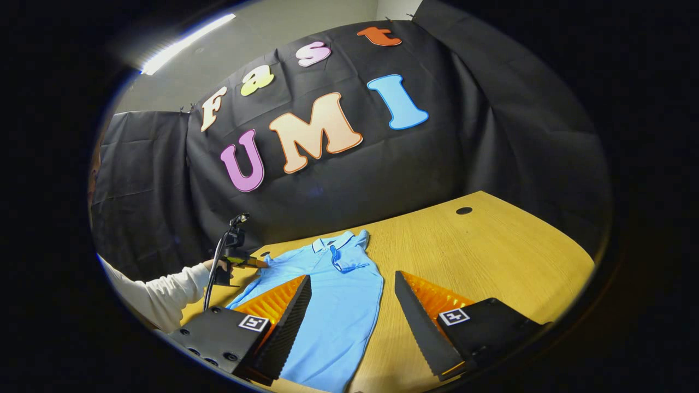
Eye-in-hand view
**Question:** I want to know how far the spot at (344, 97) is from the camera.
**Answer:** 61.3 centimetres

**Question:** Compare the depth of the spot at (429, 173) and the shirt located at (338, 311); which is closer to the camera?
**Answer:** the shirt located at (338, 311)

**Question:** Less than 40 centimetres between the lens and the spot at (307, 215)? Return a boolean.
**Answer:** false

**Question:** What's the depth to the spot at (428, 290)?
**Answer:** 10.3 centimetres

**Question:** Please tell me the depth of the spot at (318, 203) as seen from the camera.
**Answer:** 73.9 centimetres

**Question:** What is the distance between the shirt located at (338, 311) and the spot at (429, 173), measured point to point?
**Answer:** 61.2 centimetres

